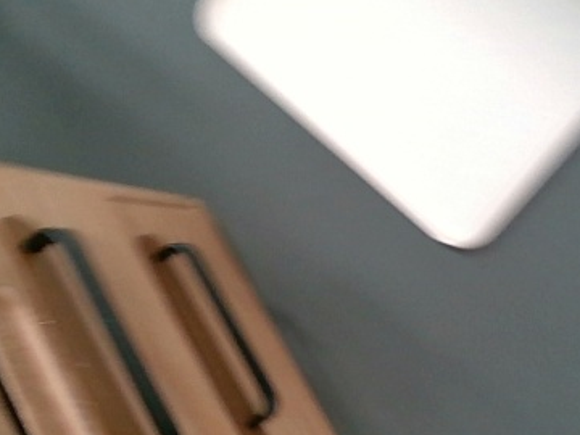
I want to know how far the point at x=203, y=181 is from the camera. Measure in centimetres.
67.1
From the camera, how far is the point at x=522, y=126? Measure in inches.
21.0
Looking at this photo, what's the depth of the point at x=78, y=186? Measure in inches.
19.8
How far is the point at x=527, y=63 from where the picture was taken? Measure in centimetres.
53.5
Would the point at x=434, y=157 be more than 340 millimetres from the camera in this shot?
Yes
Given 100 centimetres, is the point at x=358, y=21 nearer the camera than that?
Yes
